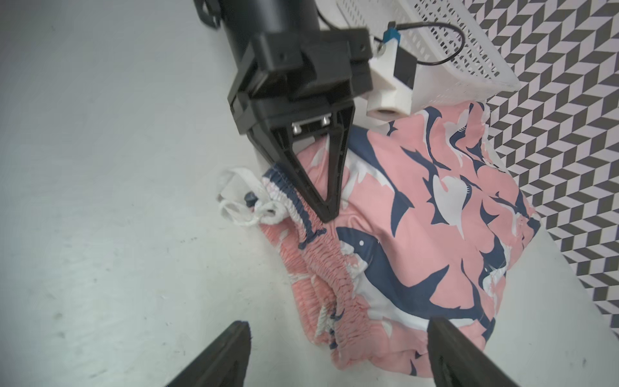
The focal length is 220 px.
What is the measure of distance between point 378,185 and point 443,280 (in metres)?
0.093

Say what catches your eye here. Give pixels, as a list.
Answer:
- white drawstring (234, 197)

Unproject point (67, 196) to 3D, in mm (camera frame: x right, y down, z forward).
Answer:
(-170, -1, 149)

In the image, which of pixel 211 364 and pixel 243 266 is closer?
pixel 211 364

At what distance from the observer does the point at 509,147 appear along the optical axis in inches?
19.11

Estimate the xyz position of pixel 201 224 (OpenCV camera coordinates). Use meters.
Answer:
(-0.092, 0.020, 0.176)

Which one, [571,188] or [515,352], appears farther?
[571,188]

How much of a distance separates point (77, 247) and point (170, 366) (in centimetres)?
9.4

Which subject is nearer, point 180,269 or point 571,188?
point 180,269

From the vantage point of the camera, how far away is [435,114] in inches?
11.61

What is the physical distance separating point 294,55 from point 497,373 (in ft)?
0.434

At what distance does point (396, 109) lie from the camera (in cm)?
18.2

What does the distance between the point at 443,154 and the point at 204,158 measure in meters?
0.306

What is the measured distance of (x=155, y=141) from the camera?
18.7 centimetres

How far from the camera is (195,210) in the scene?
0.178 m

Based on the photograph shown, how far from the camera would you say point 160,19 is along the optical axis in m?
0.245

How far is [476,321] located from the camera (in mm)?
190

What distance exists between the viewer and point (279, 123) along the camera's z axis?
12.7cm
